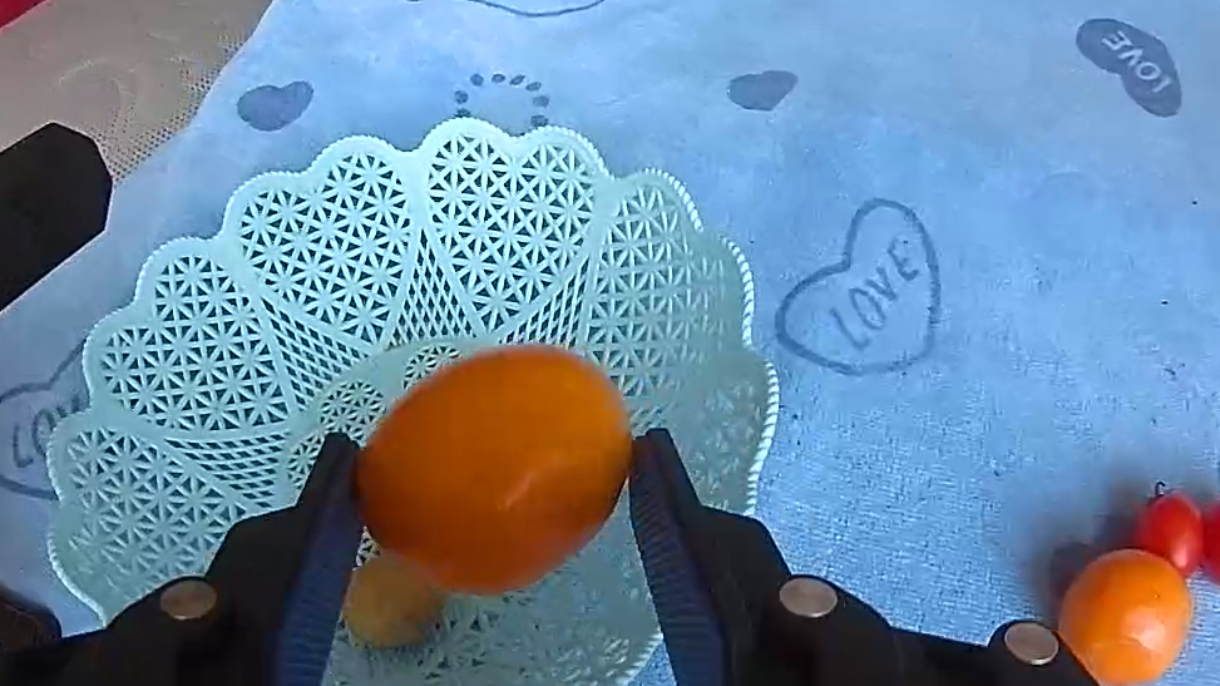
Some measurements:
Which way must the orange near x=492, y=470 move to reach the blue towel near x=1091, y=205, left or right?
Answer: Right.
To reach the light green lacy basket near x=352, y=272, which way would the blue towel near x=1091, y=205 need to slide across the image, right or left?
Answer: Left.
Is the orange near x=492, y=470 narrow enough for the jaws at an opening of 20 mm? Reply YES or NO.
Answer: NO.
